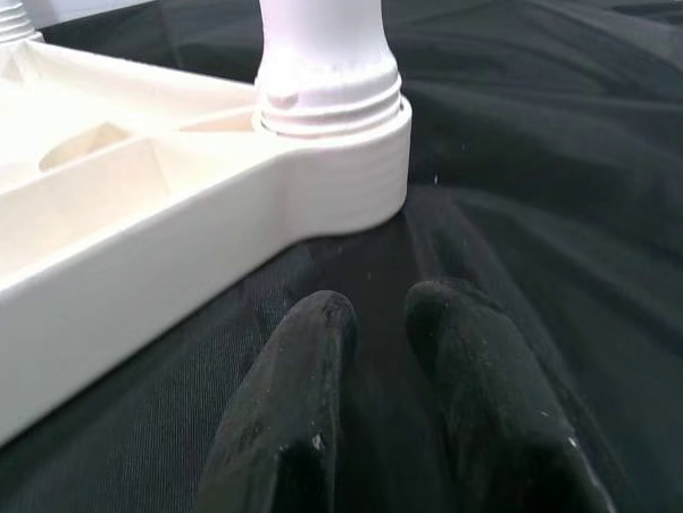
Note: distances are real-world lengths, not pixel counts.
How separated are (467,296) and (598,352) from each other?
0.195ft

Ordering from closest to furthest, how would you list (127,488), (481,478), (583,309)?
1. (481,478)
2. (127,488)
3. (583,309)

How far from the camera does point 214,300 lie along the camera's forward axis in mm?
132

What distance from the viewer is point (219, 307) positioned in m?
0.130

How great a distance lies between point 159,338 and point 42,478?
3.9cm

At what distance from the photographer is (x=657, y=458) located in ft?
0.301

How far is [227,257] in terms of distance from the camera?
132mm

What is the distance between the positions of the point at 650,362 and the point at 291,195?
0.111 meters

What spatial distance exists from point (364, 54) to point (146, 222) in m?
0.078

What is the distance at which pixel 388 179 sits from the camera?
0.516ft

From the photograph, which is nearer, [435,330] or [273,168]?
[435,330]

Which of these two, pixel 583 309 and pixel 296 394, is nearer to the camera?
pixel 296 394

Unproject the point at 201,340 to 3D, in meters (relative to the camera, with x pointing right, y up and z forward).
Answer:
(-0.037, -0.022, 0.122)

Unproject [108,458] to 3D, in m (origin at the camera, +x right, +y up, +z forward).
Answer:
(-0.050, -0.044, 0.099)

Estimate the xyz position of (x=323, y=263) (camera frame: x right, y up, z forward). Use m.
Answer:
(-0.006, -0.002, 0.141)

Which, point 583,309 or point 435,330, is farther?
point 583,309

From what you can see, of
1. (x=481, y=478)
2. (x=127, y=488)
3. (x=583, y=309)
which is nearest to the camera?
(x=481, y=478)

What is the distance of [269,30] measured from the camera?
13.5cm

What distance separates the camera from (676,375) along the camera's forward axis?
4.33 inches

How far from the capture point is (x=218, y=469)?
57mm

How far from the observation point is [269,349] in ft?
0.239

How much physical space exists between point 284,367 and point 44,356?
6.8 centimetres

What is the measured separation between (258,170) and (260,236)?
2.2cm
